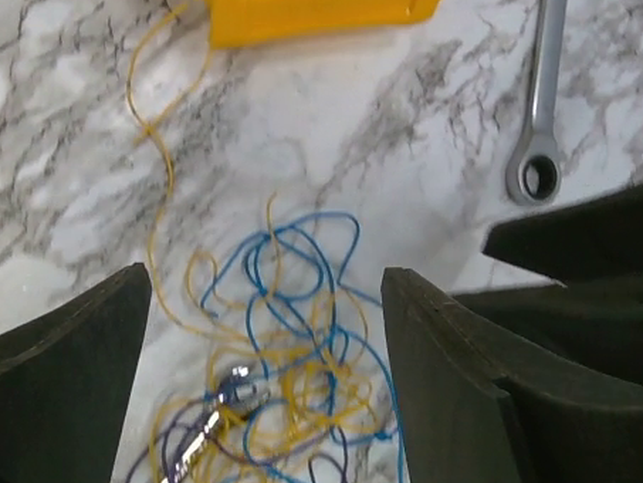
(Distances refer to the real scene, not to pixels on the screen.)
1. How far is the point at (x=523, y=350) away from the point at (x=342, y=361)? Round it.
about 22 cm
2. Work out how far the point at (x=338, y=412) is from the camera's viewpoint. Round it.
about 31 cm
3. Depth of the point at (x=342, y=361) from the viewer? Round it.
about 31 cm
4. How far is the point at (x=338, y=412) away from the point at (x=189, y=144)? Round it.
about 16 cm
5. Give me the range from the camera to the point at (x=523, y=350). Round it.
about 9 cm
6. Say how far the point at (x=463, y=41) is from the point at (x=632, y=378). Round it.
about 22 cm
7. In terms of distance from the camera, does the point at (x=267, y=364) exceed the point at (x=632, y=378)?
yep
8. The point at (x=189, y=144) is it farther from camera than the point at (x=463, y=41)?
nope
